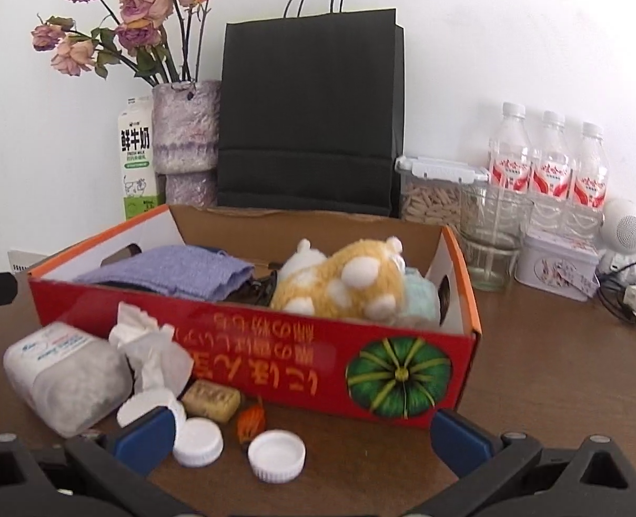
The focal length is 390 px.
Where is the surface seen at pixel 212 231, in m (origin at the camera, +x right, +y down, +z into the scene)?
(-0.126, -0.034, 0.457)

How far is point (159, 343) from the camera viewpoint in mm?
210

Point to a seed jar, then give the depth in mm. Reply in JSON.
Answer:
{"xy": [434, 191], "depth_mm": 474}

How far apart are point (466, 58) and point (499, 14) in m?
0.097

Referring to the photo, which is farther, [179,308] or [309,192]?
[309,192]

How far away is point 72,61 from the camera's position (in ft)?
1.514

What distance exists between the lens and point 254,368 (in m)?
0.226

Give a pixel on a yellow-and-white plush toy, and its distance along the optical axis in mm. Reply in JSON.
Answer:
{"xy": [344, 280], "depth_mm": 253}

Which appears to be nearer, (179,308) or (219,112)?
(179,308)

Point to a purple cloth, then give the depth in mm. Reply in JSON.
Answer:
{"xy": [169, 269], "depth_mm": 292}

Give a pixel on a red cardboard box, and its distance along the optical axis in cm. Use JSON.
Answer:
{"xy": [282, 358], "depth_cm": 21.8}

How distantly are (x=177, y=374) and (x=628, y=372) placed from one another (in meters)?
0.381

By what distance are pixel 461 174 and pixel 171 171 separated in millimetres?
420

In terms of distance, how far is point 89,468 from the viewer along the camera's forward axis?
0.201 ft

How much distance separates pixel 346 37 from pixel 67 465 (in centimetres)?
51.8

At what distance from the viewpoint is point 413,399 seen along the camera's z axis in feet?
0.685

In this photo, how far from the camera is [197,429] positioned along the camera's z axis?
198mm

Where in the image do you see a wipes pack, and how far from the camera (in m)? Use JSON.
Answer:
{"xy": [67, 374], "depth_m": 0.190}

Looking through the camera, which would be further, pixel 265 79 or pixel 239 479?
pixel 265 79

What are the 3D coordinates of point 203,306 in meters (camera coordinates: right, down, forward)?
(-0.065, 0.026, 0.215)

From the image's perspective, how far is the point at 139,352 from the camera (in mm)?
206

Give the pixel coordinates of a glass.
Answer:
[495, 243]

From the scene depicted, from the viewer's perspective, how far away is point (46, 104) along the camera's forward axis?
0.794 m
